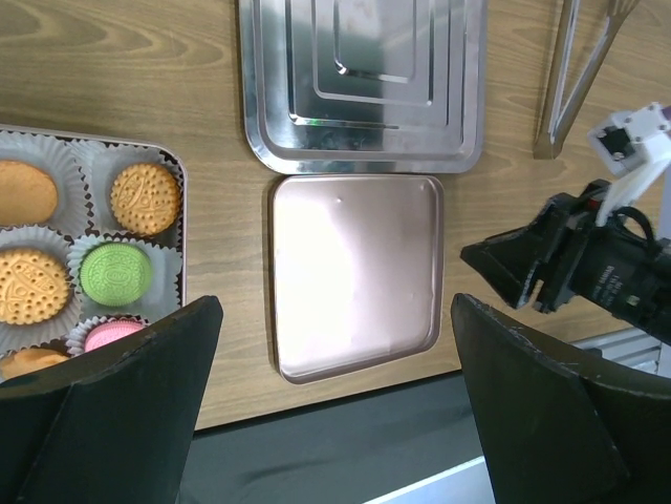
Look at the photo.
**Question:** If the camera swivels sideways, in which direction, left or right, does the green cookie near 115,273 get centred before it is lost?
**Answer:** left

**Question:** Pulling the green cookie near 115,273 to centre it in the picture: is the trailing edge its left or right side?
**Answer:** left

